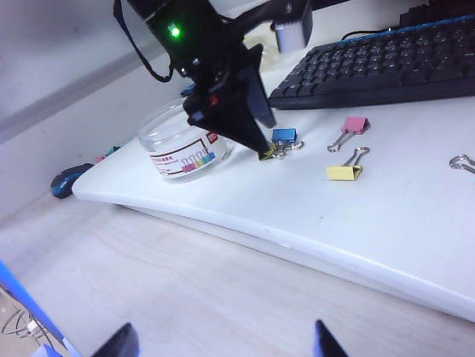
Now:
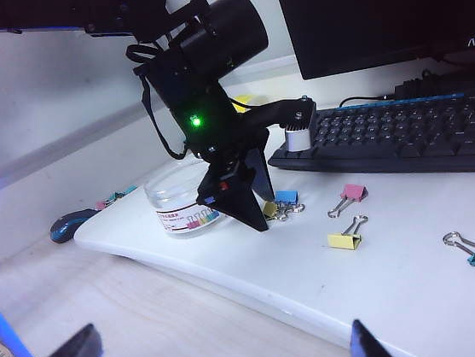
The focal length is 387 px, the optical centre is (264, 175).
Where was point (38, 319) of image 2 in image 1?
[42, 270]
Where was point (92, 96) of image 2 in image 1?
[82, 47]
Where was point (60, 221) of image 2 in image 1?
[59, 176]
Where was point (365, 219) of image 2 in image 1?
[366, 150]
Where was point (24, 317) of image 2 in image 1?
[28, 269]
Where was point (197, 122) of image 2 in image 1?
moved
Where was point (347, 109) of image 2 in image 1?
[348, 42]
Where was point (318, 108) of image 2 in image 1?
[319, 47]
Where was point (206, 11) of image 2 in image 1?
moved
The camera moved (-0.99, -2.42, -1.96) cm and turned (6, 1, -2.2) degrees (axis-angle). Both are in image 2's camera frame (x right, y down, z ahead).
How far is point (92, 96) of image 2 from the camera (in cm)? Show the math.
In image 1: (82, 47)
Lens distortion: small
Without the rotation = (82, 47) rotated by (-6, -1, 2.2) degrees = (83, 83)
Disparity in y = 83 − 96 = -13 px
Pixels from centre = 83 − 175 = -92 px
Depth = (focal length × move down − pixels from centre × move ahead) / disparity = (387 × (-2.42) − (-92) × (-1.96)) / (-13) = (-936.54 − 180.32) / (-13) = -1116.86 / (-13) = 85.9 cm
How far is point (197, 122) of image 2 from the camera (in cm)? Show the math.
In image 1: it moved, so can't triangulate
Estimated depth ≈ 35.6 cm
